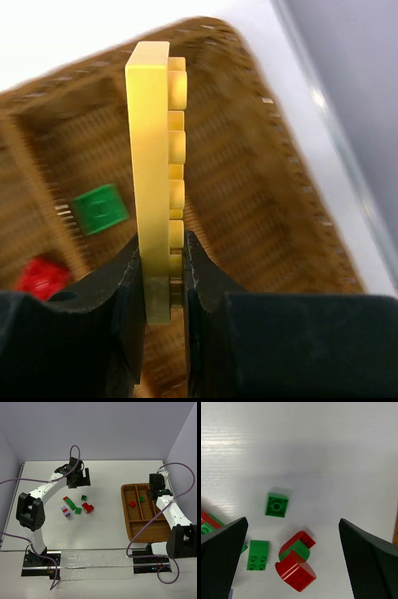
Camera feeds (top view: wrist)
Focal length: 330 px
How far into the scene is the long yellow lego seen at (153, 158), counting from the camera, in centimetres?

It's about 9.1 centimetres away.

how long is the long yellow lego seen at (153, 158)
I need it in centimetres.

Approximately 9.8 centimetres.

